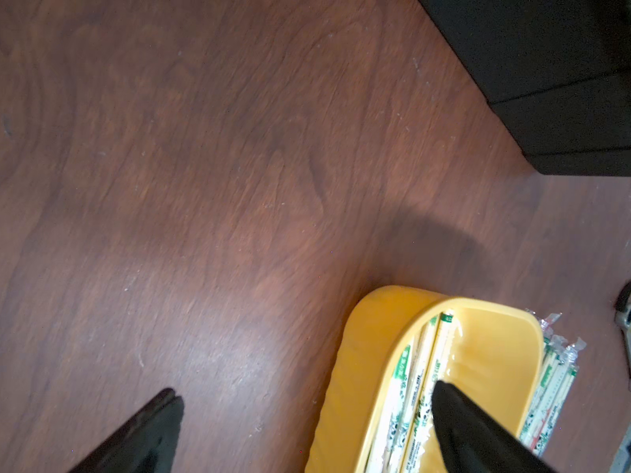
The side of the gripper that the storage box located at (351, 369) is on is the right.
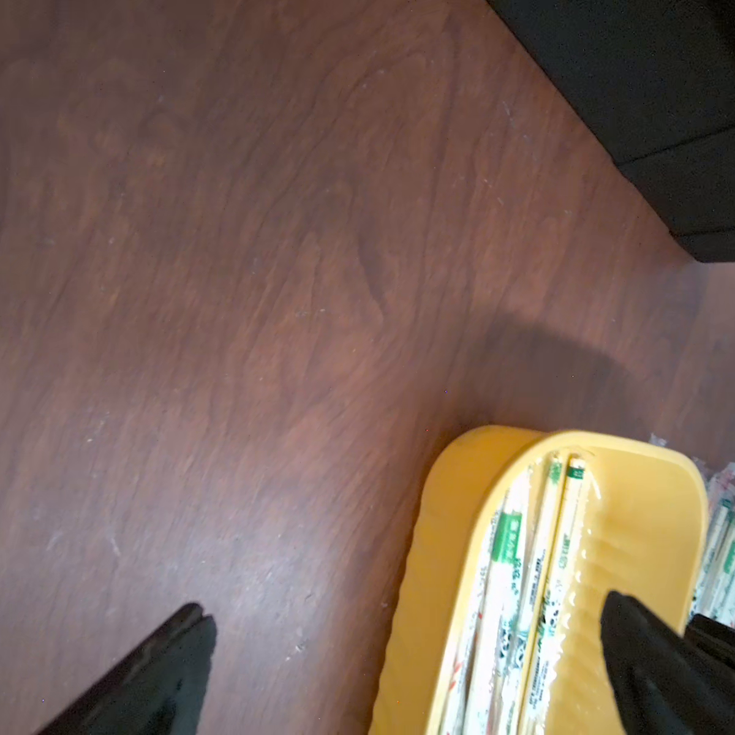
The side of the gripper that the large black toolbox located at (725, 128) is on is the right.
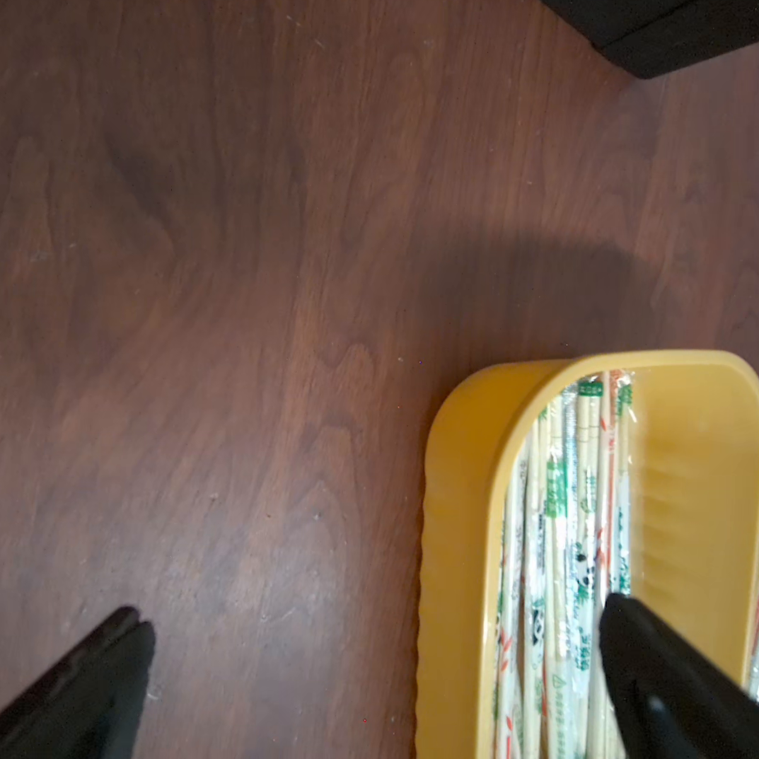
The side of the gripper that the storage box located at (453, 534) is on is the right.
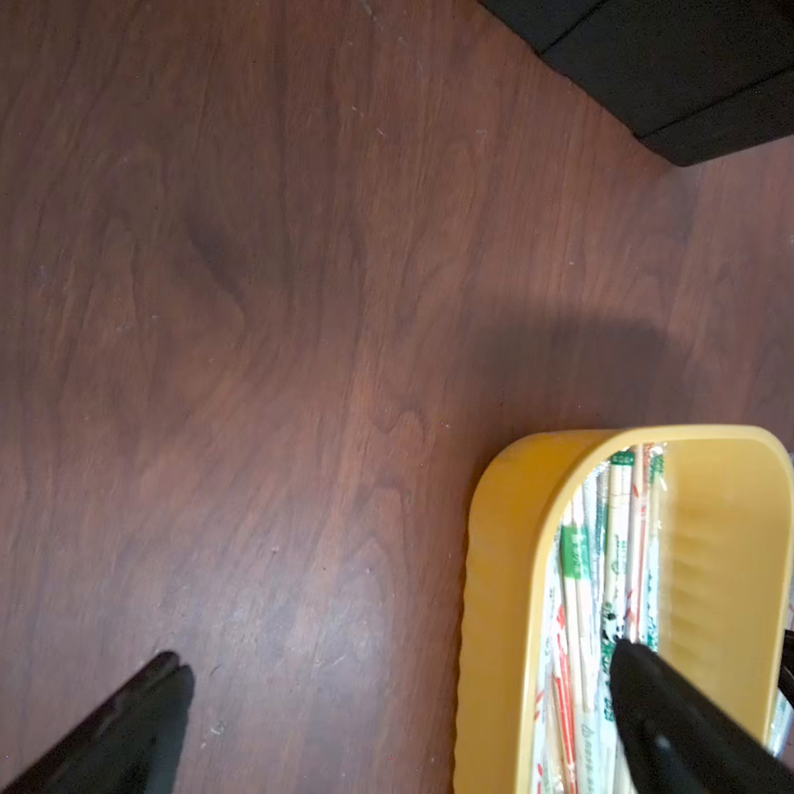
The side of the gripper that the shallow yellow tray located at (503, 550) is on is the right.
